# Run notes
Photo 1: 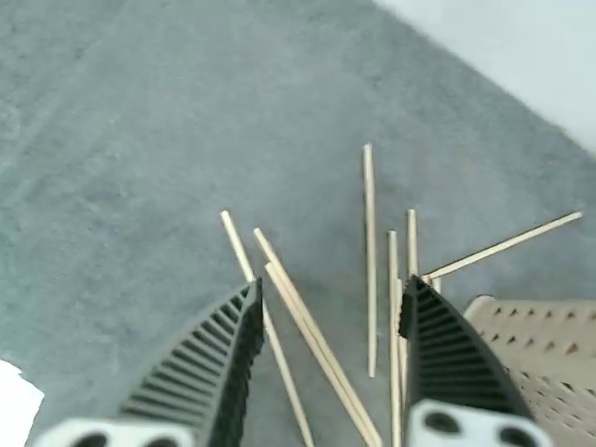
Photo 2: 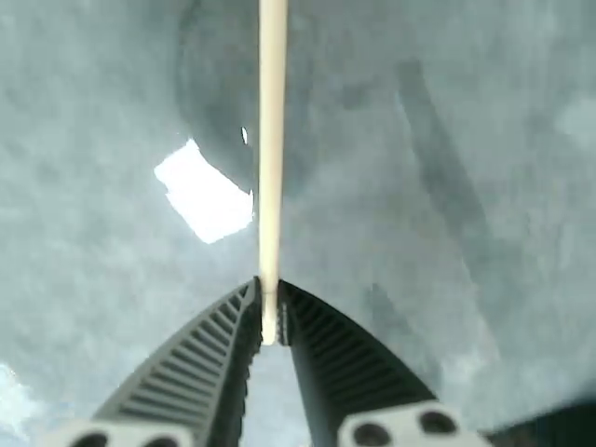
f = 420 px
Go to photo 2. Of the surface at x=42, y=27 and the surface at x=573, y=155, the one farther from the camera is the surface at x=573, y=155.
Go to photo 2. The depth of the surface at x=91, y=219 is 0.138 m.
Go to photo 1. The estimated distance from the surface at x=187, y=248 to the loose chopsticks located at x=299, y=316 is 0.098 m.
